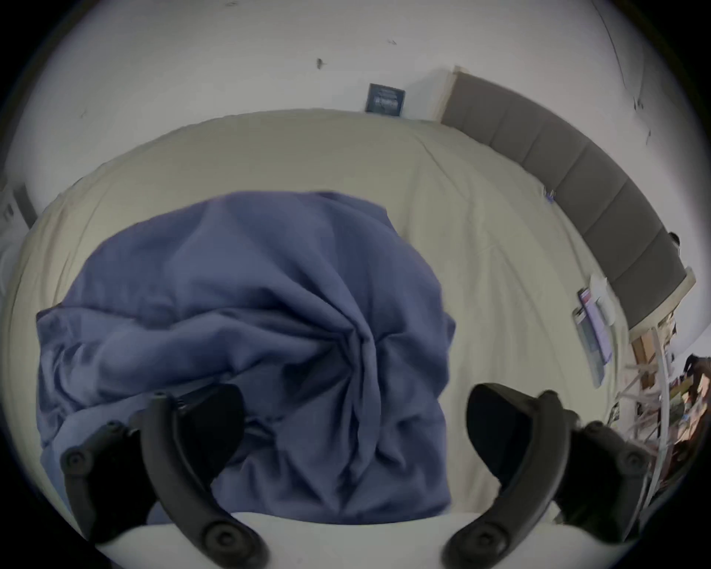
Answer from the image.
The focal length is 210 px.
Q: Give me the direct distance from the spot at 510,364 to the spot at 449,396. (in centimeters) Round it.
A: About 10cm
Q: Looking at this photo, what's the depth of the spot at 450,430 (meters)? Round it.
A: About 0.14m
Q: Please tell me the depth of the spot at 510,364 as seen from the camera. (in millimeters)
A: About 190mm
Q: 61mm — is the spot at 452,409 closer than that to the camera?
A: No
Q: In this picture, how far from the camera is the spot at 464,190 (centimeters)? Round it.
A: About 40cm
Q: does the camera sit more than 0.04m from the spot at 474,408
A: Yes
